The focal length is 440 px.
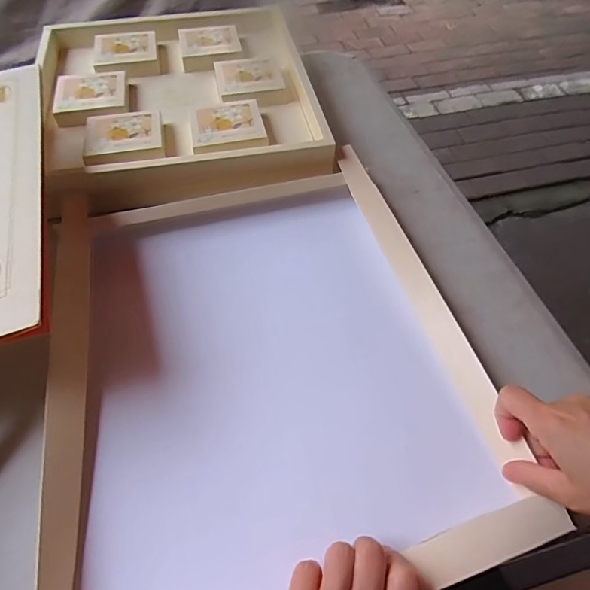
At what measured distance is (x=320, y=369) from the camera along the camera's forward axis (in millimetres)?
433

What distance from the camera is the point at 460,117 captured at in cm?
199.8

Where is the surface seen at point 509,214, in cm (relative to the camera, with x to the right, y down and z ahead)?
(81.1, -30.6, 166.8)

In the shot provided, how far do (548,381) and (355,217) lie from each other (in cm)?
24.3

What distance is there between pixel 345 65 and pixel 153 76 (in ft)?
1.01

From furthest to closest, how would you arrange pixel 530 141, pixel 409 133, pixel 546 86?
pixel 546 86
pixel 530 141
pixel 409 133

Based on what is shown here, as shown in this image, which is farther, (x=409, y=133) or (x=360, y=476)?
(x=409, y=133)

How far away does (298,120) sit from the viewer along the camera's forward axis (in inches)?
22.26

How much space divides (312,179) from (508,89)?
213.8 centimetres

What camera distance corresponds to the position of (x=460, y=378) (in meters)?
0.38

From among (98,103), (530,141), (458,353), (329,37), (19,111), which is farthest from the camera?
(329,37)

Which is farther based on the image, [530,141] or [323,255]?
[530,141]

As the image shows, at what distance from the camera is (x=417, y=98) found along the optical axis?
208.9cm

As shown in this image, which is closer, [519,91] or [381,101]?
[381,101]

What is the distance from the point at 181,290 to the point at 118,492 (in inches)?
7.41

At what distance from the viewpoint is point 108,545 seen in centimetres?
32.7

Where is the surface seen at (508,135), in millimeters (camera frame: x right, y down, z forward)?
(965, -723, 1998)

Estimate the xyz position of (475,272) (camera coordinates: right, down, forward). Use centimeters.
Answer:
(19.0, -2.4, 46.3)

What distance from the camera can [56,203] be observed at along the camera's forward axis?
45.4 centimetres

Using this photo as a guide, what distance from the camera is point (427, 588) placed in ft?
0.93

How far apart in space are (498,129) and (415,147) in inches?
66.32

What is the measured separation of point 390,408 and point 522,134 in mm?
2021

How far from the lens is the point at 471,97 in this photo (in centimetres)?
210.0
